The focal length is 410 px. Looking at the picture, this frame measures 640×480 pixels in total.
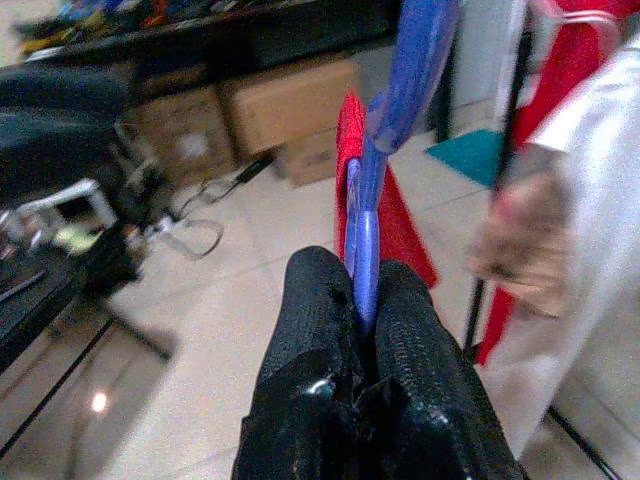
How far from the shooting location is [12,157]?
0.12 metres

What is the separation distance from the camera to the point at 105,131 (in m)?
0.13

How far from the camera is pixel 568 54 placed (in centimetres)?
36.8

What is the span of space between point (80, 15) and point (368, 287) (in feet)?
5.21

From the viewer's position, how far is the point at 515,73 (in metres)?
0.53

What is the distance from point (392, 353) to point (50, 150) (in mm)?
124

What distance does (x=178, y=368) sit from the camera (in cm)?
104.4

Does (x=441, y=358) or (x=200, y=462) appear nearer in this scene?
(x=441, y=358)

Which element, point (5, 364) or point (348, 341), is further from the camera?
point (5, 364)

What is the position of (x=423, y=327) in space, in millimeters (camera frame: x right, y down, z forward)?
(17, 15, 67)

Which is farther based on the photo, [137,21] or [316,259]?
[137,21]

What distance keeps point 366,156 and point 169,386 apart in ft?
3.56

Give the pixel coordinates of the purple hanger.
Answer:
(395, 120)

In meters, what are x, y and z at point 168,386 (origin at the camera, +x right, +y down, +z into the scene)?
(-0.379, 0.380, 1.007)

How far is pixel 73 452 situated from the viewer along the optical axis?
0.92 metres

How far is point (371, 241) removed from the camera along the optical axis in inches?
3.05

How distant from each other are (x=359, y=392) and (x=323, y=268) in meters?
0.03

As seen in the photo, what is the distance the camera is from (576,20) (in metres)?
0.35
